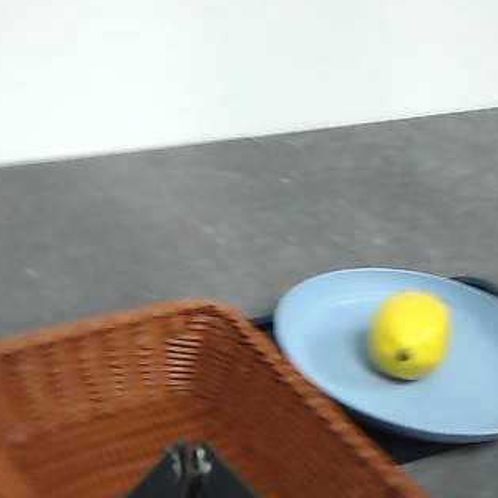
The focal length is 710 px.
Find the light-blue plate. Give the pixel, then the depth in metres. 495,383, 0.52 m
How wide is the yellow lemon from the gripper's point of view, in metres? Number only. 0.05
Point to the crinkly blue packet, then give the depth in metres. not in the image
